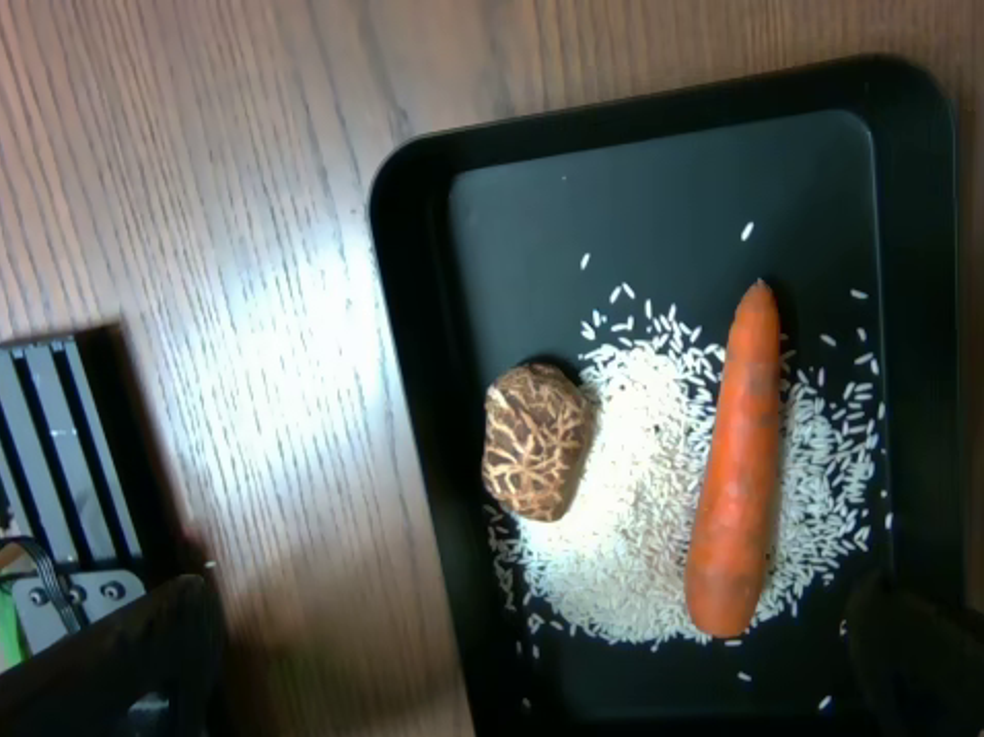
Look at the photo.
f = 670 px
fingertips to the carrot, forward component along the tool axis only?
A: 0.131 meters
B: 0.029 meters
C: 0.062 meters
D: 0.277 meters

A

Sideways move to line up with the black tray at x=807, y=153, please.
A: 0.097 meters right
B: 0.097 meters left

A

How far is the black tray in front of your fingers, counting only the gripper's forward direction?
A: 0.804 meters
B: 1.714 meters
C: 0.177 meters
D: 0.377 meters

C

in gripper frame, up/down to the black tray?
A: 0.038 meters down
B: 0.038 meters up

B

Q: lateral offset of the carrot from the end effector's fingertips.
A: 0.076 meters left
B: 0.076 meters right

B

